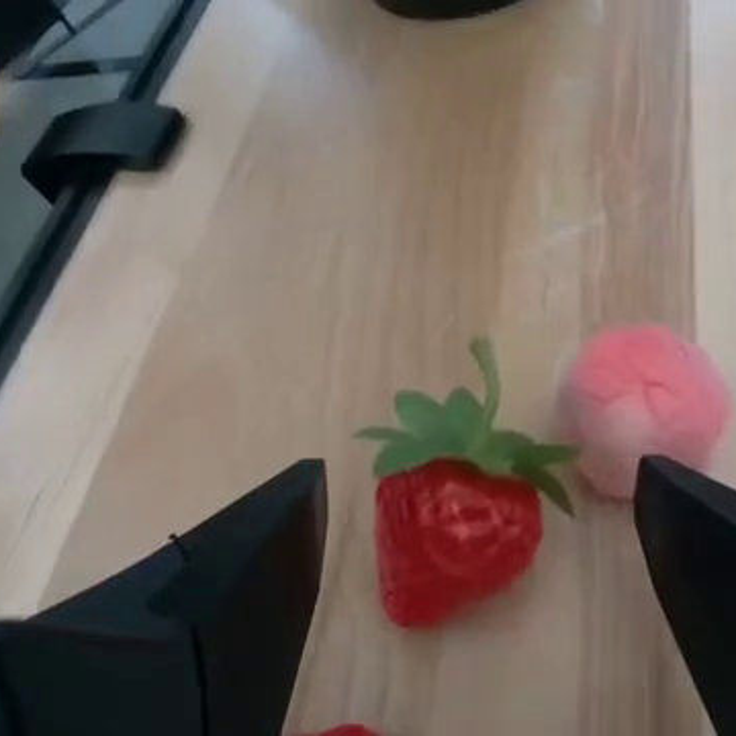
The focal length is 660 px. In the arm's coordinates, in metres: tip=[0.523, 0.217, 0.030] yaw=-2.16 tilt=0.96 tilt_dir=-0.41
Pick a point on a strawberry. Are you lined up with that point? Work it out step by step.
Strawberry: pixel (456, 520)
Where the gripper would land if it went straight down: (491, 512)
Error right in the picture ≈ -0.006 m
Error up in the picture ≈ -0.002 m
Picture right, in the arm's axes = (cos(yaw), sin(yaw)) = (cos(-2.16), sin(-2.16)) = (-0.556, -0.831)
Picture up, in the arm's axes = (-sin(yaw), cos(yaw)) = (0.831, -0.556)
Move = error right × picture right + error up × picture up = -0.006 × (-0.556, -0.831) + (-0.002) × (0.831, -0.556) = (0.002, 0.006) m
Target = tip + move = (0.523, 0.217) + (0.002, 0.006) = (0.525, 0.223) m
Distance to move = √(0.002² + 0.006²) = 0.006 m
Lined up (within 0.02 m)? 0.006 < 0.02, so yes
